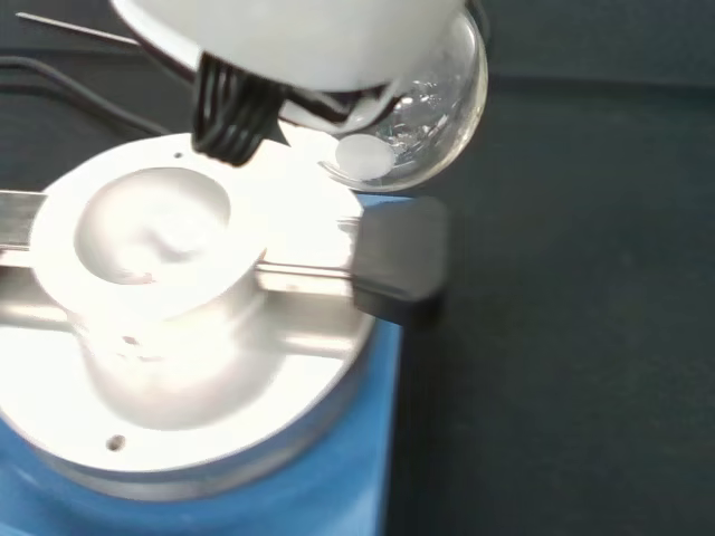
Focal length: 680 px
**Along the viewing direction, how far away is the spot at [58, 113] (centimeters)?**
42.1 cm

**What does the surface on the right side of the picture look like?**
It is a plain, dark, nearly black surface.

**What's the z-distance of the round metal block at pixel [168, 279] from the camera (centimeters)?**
20.7 cm

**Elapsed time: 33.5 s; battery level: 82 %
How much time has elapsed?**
33.5 seconds

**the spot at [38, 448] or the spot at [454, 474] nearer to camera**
the spot at [38, 448]

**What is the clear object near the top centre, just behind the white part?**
It is a rounded, see-through glass-like vessel, possibly a flask.

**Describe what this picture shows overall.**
A shiny round metal fixture with a hollow in its middle sits on a blue base, with a flat bar and a black knob-like piece at its side. A white part with black ribbed fingertips reaches in from the top, near a clear rounded vessel. The background is dark, and a cable runs in from the upper left.

